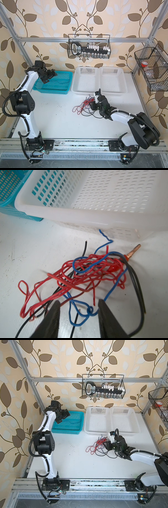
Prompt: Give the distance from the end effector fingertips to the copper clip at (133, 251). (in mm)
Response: 119 mm.

